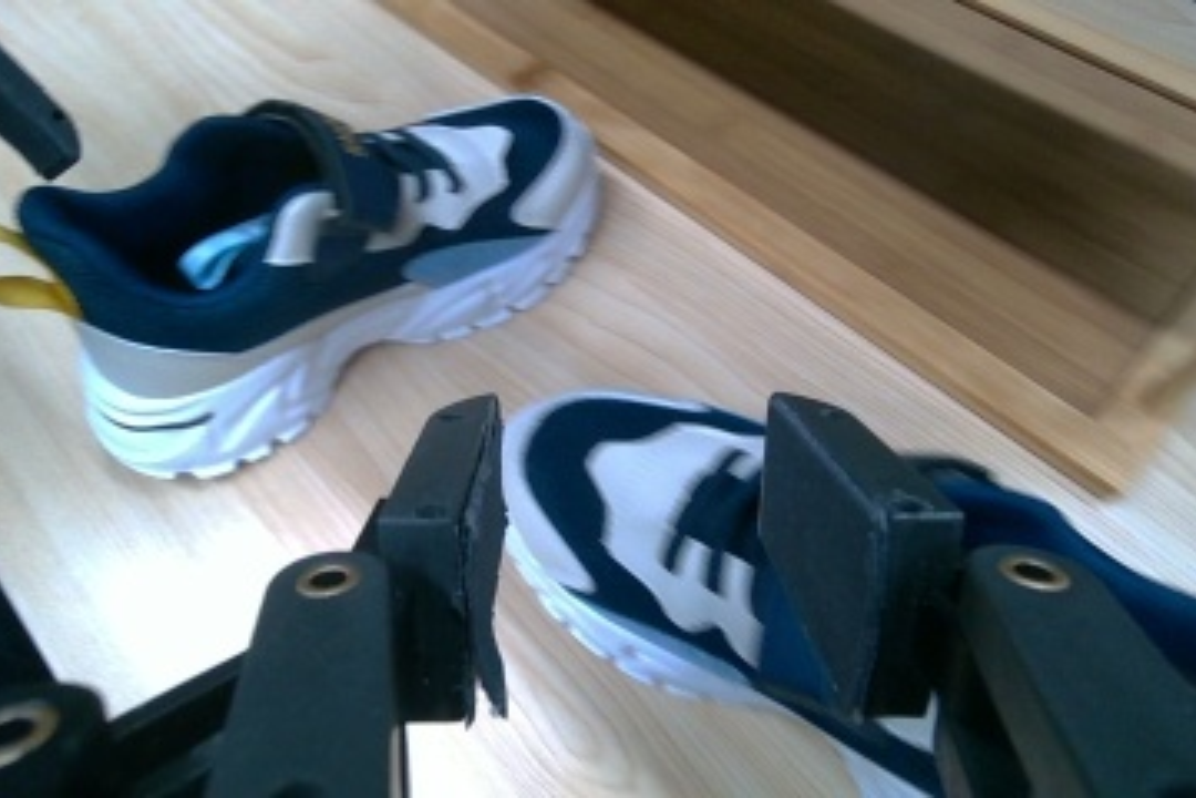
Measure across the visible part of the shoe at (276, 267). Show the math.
True size ≈ 20.4 cm
Edges: (85, 350), (589, 133)
Size in pixels = √((589 − 85)² + (350 − 133)²) = 549 px
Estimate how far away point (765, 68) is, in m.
0.369
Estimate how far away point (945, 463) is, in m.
0.181
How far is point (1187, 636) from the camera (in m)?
0.156
